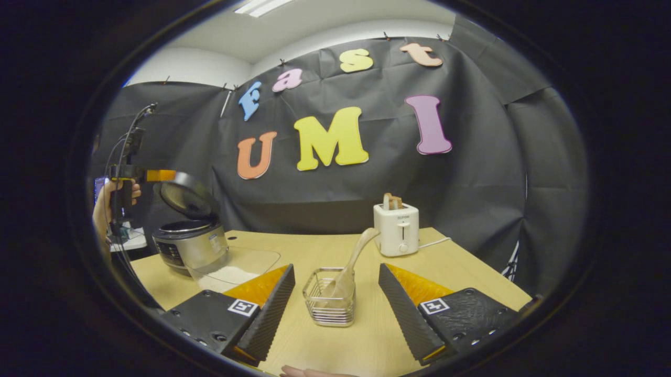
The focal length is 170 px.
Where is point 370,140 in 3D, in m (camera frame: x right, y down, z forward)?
(0.157, -0.314, 0.686)

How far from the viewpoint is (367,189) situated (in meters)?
0.719

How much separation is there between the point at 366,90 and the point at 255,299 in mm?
917

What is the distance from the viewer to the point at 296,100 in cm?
80.7

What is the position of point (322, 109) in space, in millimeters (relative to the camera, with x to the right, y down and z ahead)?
(-59, -545, 749)

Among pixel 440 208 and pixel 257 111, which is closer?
pixel 440 208

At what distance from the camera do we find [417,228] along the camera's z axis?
0.468m

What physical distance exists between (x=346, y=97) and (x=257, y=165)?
0.662 meters

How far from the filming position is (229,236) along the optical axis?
0.864 meters

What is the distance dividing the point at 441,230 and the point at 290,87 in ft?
4.029

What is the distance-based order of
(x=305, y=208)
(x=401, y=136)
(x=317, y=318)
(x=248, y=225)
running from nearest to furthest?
1. (x=317, y=318)
2. (x=401, y=136)
3. (x=305, y=208)
4. (x=248, y=225)

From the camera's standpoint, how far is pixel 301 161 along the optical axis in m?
0.824

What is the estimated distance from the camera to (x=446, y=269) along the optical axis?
0.347 meters

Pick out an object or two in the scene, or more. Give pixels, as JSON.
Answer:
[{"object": "wooden table", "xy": [367, 340]}]

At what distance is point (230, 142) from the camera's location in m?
1.043

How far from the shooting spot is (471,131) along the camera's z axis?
49.4 cm

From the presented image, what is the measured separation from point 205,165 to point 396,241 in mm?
1436

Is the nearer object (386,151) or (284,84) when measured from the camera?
(386,151)
